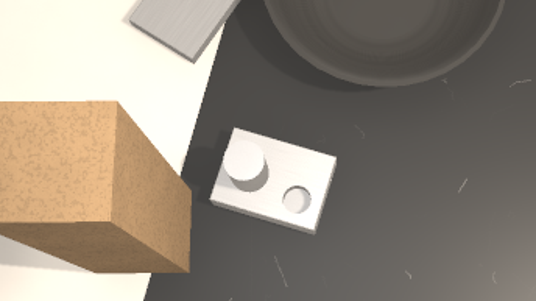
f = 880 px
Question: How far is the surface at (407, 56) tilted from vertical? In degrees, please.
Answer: 53°

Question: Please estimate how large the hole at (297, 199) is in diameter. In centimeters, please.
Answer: 1.7 cm

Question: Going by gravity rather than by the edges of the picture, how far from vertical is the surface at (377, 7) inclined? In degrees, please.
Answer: 90°

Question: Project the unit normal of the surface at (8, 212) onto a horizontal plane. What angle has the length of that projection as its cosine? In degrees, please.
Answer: 90°

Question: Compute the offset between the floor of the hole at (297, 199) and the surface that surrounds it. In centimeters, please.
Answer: 0.9 cm

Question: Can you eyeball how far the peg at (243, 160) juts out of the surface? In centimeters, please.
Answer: 3.4 cm

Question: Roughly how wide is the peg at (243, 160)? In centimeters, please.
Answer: 2.4 cm

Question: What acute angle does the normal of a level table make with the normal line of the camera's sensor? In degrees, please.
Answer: 15°

